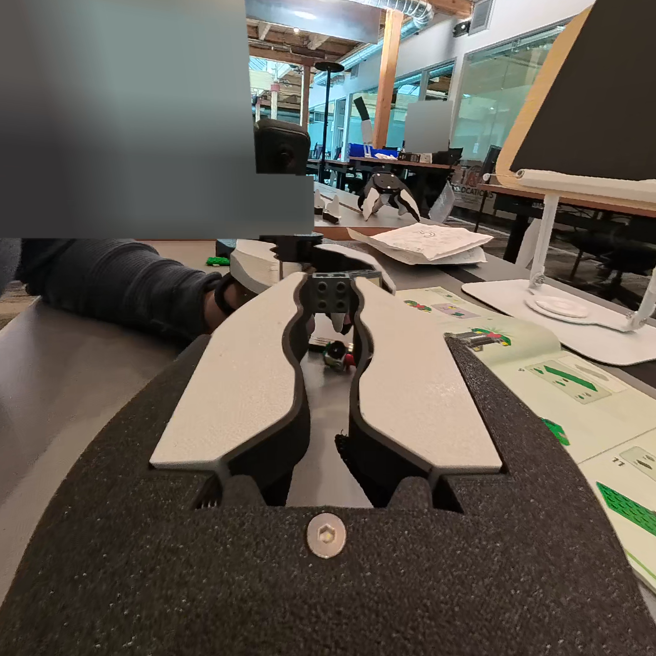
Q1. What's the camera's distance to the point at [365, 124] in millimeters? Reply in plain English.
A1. Relative to the camera, the point at [365, 124] sits at a depth of 3463 millimetres.

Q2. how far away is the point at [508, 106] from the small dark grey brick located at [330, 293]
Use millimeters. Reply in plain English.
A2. Taking depth into account, the small dark grey brick located at [330, 293] and the point at [508, 106] are 5943 millimetres apart.

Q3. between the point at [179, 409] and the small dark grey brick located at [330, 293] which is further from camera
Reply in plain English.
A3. Of the pair the point at [179, 409] and the small dark grey brick located at [330, 293], the one farther out is the small dark grey brick located at [330, 293].

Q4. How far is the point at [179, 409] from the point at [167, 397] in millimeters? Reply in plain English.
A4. The real-world distance between the point at [179, 409] and the point at [167, 397] is approximately 5 millimetres.

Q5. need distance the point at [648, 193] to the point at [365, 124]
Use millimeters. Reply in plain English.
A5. The distance of the point at [648, 193] from the point at [365, 124] is about 3778 millimetres.

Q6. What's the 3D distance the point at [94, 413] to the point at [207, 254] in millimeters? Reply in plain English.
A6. Measured in 3D, the distance from the point at [94, 413] to the point at [207, 254] is 381 millimetres.

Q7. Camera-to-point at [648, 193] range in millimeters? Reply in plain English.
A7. Relative to the camera, the point at [648, 193] sits at a depth of 313 millimetres.

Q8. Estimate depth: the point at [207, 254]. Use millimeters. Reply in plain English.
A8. The distance between the lens and the point at [207, 254] is 562 millimetres.

